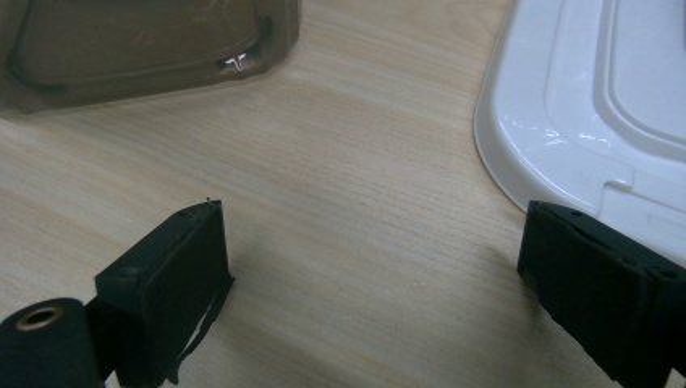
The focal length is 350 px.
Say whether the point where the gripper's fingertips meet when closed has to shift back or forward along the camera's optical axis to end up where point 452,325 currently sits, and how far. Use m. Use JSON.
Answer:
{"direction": "back", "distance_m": 0.017}

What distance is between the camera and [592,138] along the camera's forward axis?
0.113 m

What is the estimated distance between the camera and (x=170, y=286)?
0.209ft

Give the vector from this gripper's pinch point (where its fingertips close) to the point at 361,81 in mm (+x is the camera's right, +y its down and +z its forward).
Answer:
(-1, -50, 25)

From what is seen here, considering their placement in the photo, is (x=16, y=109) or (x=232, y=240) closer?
(x=232, y=240)

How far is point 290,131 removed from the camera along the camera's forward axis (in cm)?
12.7

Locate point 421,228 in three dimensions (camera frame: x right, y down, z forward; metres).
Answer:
(0.024, 0.011, 0.109)

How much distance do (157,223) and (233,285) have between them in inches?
1.30

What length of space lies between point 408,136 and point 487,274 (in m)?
0.053

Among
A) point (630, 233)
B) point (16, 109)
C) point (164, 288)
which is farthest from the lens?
point (16, 109)

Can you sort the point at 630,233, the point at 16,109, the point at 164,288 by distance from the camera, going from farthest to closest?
the point at 16,109, the point at 630,233, the point at 164,288

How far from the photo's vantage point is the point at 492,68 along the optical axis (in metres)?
0.133

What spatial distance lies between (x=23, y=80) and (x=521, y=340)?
0.640 feet

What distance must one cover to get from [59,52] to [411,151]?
0.145 metres

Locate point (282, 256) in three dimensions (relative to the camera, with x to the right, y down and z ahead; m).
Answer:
(-0.018, 0.019, 0.105)

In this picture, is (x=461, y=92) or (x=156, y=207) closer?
(x=156, y=207)

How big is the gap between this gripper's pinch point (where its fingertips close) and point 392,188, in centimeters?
1.2

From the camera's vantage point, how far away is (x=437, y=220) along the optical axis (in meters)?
0.110

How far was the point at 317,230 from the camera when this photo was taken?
0.109 m

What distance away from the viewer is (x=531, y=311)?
9.7 centimetres

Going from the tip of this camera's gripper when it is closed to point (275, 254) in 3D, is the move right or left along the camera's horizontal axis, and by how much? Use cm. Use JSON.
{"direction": "left", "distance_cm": 2.9}

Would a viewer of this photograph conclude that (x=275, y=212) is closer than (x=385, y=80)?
Yes

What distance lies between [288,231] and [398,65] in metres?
0.082

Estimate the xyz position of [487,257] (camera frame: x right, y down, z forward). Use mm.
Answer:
(43, 19, 104)

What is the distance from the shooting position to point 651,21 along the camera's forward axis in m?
0.136

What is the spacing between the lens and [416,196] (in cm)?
11.4
